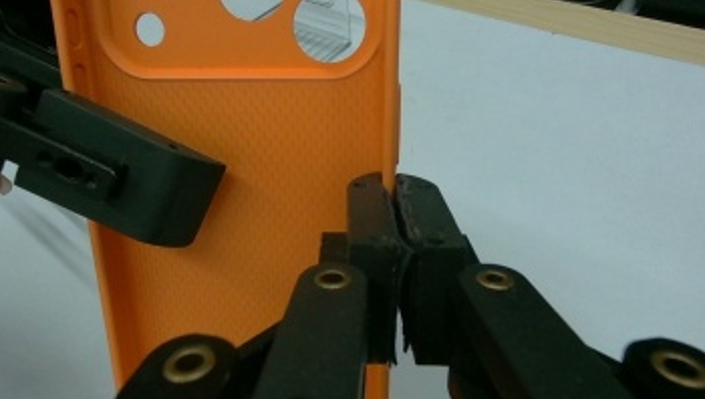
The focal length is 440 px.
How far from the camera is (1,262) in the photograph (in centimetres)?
27.8

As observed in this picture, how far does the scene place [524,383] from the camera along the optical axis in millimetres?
52

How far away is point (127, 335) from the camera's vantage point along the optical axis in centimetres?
13.2

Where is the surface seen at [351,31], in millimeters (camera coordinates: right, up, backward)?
(-1, 157, -403)

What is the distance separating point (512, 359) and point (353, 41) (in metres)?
0.379

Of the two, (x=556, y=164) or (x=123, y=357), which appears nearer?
(x=123, y=357)

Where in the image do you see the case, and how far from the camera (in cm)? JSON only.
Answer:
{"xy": [248, 144], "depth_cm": 10.7}

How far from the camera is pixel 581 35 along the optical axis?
0.401 metres

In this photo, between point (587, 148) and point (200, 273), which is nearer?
point (200, 273)

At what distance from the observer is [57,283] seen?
0.264 metres

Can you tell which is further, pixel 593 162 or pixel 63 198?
pixel 593 162

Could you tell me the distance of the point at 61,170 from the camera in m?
0.092

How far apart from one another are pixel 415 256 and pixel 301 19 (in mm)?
401

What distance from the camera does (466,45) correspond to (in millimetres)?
375

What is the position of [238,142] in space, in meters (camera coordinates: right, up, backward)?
(-0.028, 0.014, -0.106)

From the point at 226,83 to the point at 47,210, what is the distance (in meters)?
0.277

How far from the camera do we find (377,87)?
0.102 m

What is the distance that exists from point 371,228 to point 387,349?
0.073ft
